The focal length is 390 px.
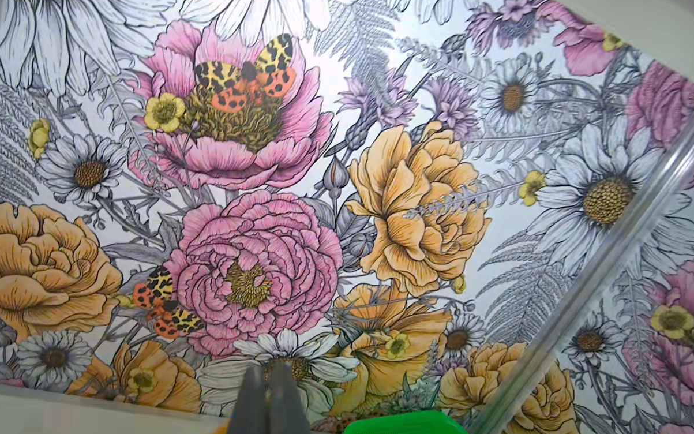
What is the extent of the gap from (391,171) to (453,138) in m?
0.124

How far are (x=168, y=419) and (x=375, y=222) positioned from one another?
547 millimetres

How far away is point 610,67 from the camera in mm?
785

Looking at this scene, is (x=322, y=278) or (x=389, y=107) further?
(x=322, y=278)

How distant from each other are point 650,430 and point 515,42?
702 mm

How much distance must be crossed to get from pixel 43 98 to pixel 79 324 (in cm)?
38.8

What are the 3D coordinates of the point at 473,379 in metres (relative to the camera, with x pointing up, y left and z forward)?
(-0.355, -0.284, 1.059)

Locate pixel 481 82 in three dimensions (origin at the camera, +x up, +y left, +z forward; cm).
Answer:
(22.2, -22.4, 71.3)

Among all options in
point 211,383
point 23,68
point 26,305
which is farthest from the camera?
point 211,383

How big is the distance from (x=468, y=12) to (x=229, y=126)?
1.391ft

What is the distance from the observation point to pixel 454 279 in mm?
895

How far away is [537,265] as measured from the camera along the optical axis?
953 millimetres

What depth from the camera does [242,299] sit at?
0.745m

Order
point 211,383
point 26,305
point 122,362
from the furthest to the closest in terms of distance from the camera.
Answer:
point 211,383
point 122,362
point 26,305

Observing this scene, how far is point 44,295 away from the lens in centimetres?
60.5

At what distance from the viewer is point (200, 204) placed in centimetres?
63.2

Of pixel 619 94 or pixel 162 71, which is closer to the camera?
pixel 162 71

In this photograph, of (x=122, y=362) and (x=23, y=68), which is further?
(x=122, y=362)

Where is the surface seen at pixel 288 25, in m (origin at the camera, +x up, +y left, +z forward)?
(0.271, 0.089, 0.557)

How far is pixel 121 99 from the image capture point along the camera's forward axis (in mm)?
514

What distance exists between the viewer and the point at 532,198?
86.4 cm

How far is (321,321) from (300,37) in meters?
0.523

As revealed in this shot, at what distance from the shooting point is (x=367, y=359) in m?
0.918
